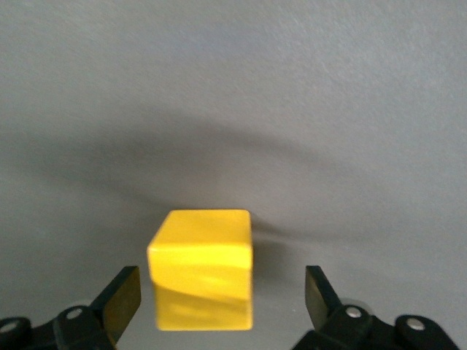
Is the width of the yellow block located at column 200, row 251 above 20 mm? Yes.
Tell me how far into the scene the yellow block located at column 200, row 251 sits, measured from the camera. It's about 0.129 m away.
